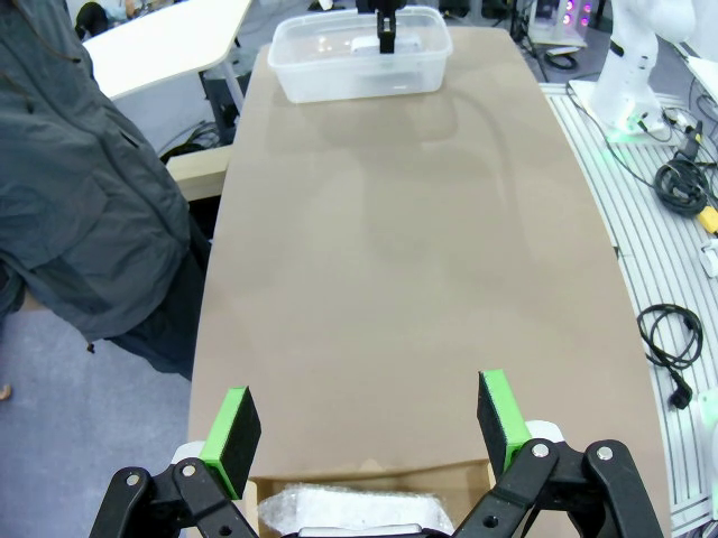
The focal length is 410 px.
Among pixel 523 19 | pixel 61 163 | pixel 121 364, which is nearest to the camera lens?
pixel 61 163

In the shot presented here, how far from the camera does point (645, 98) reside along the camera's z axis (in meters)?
0.732

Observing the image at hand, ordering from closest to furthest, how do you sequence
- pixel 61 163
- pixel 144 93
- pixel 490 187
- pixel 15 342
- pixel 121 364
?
pixel 61 163
pixel 490 187
pixel 121 364
pixel 15 342
pixel 144 93

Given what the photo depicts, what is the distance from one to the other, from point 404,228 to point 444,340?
172mm

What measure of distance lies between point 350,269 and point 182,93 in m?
2.444

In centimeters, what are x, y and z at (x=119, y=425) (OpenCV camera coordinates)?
(-96.4, 59.2, 134.2)

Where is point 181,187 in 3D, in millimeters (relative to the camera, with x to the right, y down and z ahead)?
(-782, -380, 1613)

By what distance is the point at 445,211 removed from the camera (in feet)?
1.898

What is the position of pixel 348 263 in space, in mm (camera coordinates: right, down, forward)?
(-19, -16, 549)

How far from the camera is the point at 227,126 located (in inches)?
71.30

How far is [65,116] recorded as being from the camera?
424 millimetres

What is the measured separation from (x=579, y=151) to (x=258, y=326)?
759mm

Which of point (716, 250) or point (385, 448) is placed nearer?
point (385, 448)

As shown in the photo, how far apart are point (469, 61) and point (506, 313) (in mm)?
568

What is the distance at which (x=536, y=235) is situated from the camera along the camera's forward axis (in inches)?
21.47

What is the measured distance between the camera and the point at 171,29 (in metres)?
1.019

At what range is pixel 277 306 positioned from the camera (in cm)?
52.8

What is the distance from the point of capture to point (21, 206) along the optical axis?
37.9 cm

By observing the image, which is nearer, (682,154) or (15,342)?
(682,154)

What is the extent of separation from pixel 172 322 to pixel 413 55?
0.646m

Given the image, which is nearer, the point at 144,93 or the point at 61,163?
the point at 61,163

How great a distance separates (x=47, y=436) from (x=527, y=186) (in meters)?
2.001

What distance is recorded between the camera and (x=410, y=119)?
2.228ft
